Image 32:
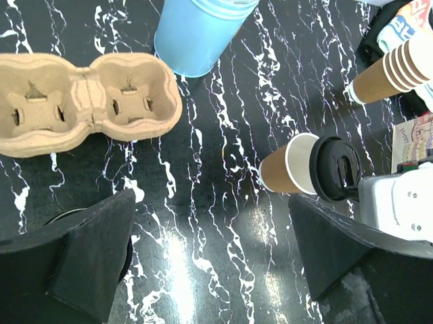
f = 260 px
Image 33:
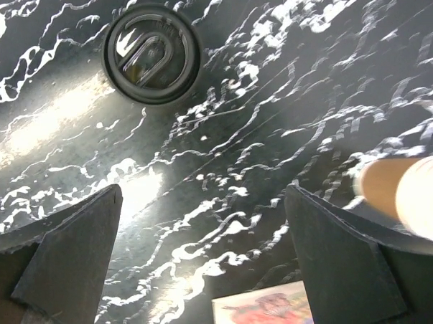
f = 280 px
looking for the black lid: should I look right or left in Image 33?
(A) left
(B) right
A
